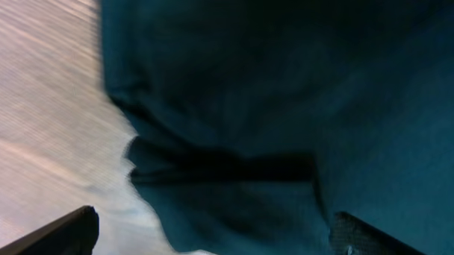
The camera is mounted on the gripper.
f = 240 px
> how much the gripper must go left-right, up-down and front-back for touching the dark fabric seen at (265, 89)? A rough figure will do.
0.03 meters right; 0.04 meters up; 0.05 meters forward
